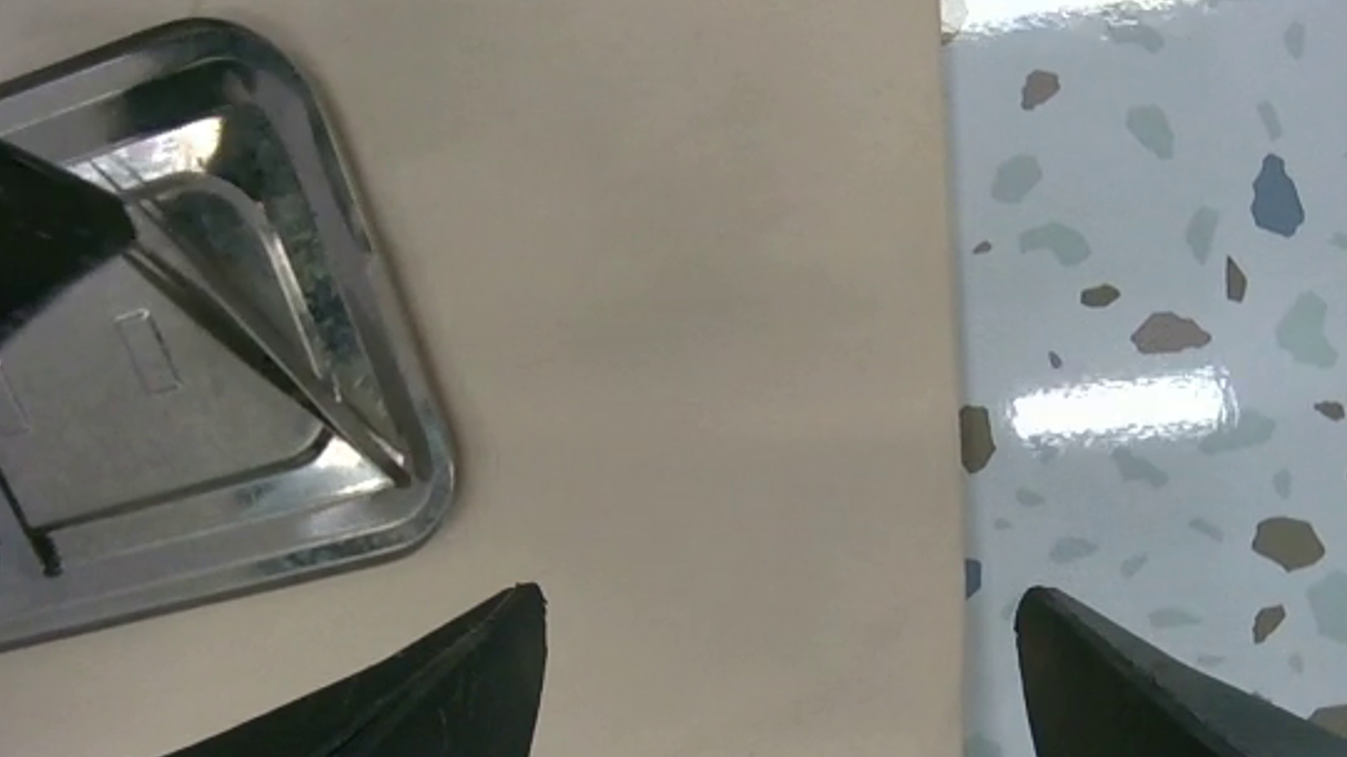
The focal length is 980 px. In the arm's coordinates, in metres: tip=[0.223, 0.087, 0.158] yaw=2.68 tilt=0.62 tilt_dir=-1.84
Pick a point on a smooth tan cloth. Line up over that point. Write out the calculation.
Smooth tan cloth: pixel (638, 110)
Spot straight below the gripper: (853, 423)
Gap right in the image ~ -0.060 m
Gap up in the image ~ 0.087 m
Image right, in the arm's axes = (cos(yaw), sin(yaw)) = (cos(2.68), sin(2.68)) = (-0.895, 0.445)
Image up, in the arm's axes = (-sin(yaw), cos(yaw)) = (-0.445, -0.895)
Move = gap right * image right + gap up * image up = -0.060 * (-0.895, 0.445) + 0.087 * (-0.445, -0.895) = (0.015, -0.105) m
New position = tip + move = (0.223, 0.087) + (0.015, -0.105) = (0.238, -0.018) m
Distance to move = sqrt(0.015**2 + (-0.105)**2) = 0.106 m
Lined up before the move (within 0.02 m)? 0.106 >= 0.02, so no
